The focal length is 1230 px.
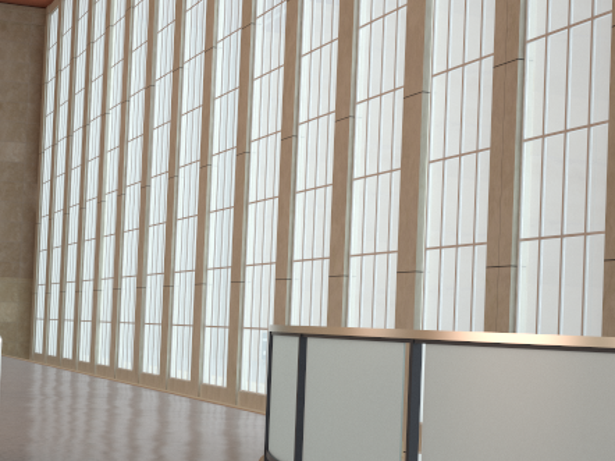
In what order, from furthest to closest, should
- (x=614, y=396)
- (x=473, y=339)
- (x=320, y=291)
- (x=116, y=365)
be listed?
(x=116, y=365) > (x=320, y=291) > (x=473, y=339) > (x=614, y=396)

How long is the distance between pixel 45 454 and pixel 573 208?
9179mm

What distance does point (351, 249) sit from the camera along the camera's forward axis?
2707 cm

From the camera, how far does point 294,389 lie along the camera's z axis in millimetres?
13550

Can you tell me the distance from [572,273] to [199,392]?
59.9ft

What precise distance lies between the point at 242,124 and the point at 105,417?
44.1 ft

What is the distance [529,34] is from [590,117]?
2477 millimetres

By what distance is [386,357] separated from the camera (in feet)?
37.6

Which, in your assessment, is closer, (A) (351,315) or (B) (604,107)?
(B) (604,107)

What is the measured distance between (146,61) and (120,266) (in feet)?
24.9

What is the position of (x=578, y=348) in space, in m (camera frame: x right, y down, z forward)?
(2.10, 0.92, 9.65)

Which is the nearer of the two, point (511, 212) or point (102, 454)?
point (102, 454)

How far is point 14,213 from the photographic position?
60.9 metres

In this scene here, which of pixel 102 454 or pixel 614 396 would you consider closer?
pixel 614 396

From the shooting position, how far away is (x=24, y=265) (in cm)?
6091

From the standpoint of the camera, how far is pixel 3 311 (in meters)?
60.4

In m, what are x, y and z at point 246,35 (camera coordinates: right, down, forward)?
(-1.67, -5.31, 33.86)

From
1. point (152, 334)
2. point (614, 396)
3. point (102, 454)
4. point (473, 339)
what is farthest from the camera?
point (152, 334)

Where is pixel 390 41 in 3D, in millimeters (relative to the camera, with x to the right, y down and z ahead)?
(1713, -3938, 26039)

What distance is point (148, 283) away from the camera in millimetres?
41981

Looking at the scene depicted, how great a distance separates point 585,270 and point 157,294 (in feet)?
77.3

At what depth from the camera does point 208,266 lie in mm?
36084

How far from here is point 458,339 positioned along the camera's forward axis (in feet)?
34.6
